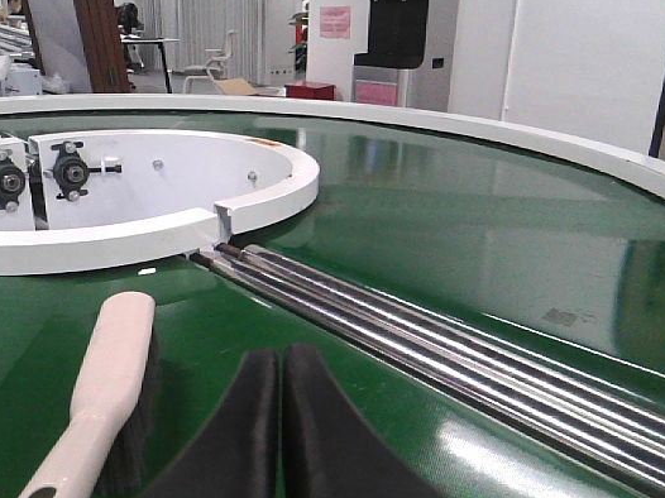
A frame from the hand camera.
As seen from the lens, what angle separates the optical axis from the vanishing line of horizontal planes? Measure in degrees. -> 21
